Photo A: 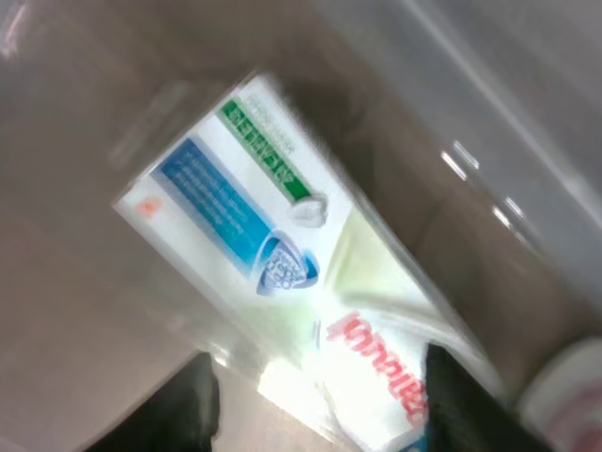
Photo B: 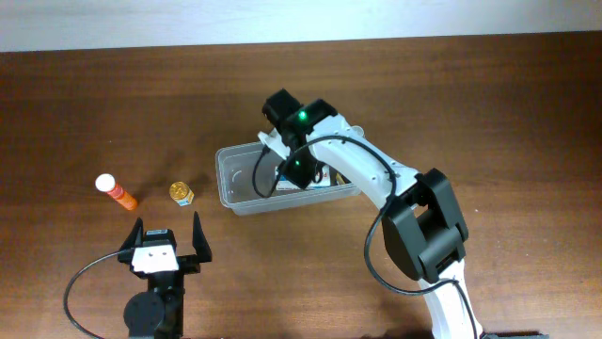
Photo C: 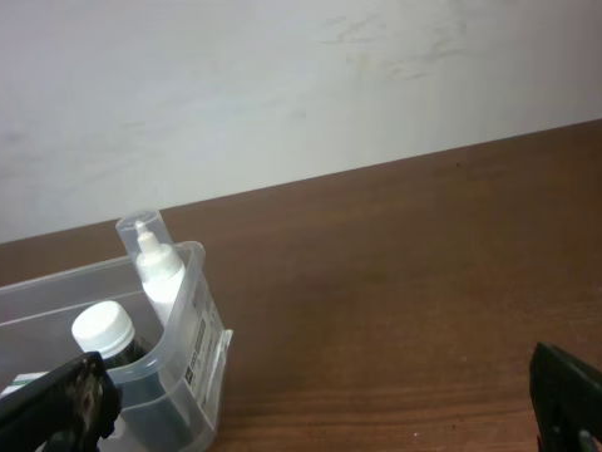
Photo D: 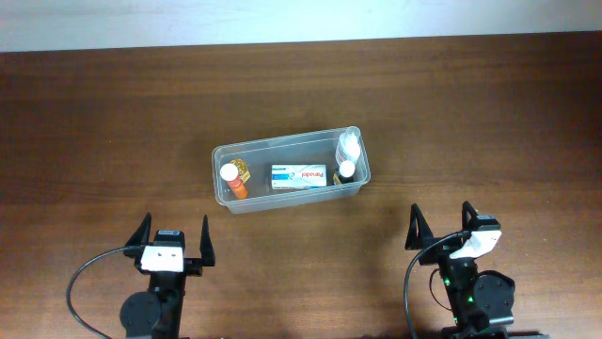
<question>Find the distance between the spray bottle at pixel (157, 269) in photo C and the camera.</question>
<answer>0.266 m</answer>
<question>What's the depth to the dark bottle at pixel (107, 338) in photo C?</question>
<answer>0.232 m</answer>
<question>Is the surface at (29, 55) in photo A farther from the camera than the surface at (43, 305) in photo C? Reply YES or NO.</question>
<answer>NO</answer>
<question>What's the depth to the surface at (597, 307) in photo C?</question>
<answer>0.294 m</answer>
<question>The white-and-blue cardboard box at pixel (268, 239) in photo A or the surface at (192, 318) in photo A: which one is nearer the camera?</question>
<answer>the white-and-blue cardboard box at pixel (268, 239) in photo A</answer>
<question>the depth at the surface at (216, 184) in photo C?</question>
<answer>0.668 m</answer>
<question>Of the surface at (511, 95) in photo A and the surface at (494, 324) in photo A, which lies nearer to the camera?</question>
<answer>the surface at (511, 95) in photo A</answer>
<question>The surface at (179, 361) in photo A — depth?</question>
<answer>0.164 m</answer>
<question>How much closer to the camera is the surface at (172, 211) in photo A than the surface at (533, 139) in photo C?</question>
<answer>0.444 m</answer>
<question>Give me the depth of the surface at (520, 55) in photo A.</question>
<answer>0.125 m</answer>
